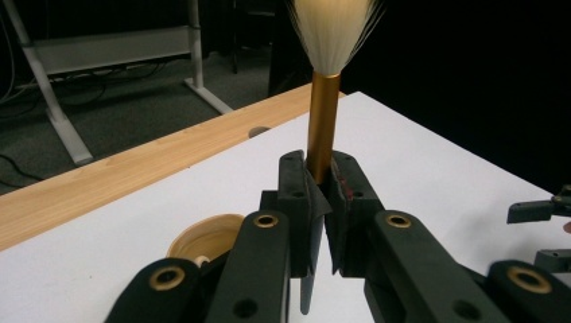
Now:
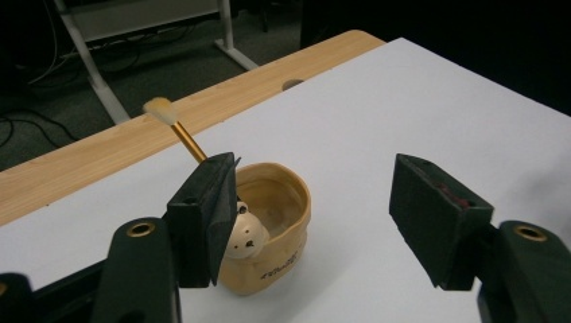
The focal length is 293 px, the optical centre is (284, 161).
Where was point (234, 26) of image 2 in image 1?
[205, 66]
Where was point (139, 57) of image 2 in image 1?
[104, 91]
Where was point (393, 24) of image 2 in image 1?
[353, 76]
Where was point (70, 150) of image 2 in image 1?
[22, 194]
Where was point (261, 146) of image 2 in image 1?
[227, 192]
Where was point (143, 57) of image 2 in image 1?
[109, 91]
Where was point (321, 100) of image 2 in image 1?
[285, 148]
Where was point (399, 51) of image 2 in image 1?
[357, 104]
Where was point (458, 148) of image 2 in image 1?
[409, 196]
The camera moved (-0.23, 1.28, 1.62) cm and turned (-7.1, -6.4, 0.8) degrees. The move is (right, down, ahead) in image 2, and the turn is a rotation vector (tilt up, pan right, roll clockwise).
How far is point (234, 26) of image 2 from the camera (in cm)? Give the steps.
Same point in image 1: (205, 66)
Lens distortion: small
With the camera's turn undone = (205, 66) rotated by (7.1, 6.4, -0.8) degrees = (235, 28)
Disparity in y = 28 - 26 = 2 px, too small to triangulate
Depth ≈ 203.6 cm
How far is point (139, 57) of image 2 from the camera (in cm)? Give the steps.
Same point in image 1: (104, 91)
Lens distortion: small
With the camera's turn undone = (104, 91) rotated by (7.1, 6.4, -0.8) degrees = (140, 59)
Disparity in y = 59 - 57 = 2 px, too small to triangulate
Depth ≈ 170.3 cm
